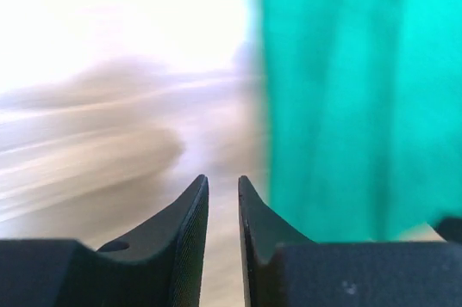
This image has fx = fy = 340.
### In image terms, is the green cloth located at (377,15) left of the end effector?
No.

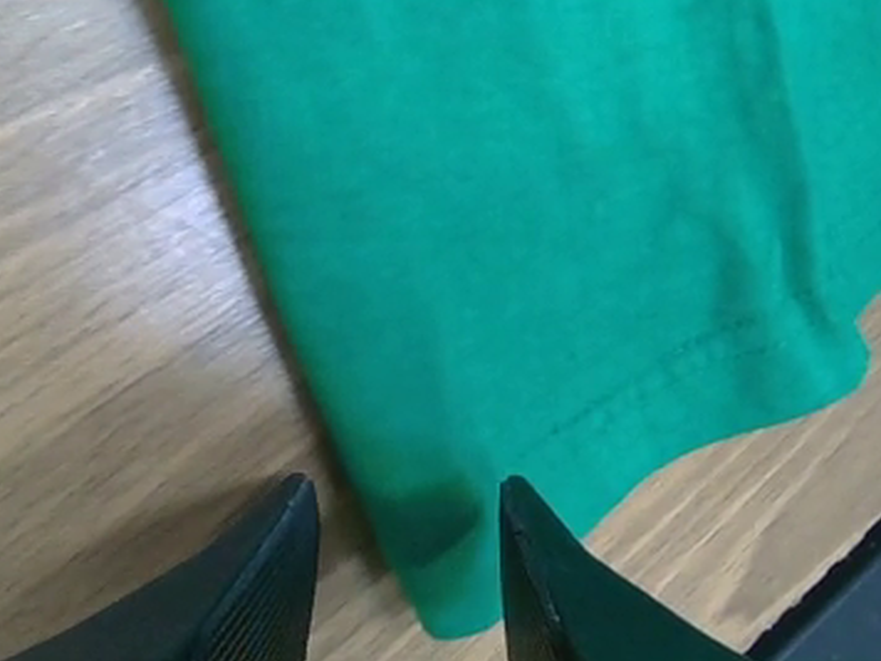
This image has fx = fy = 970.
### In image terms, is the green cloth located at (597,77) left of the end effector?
No.

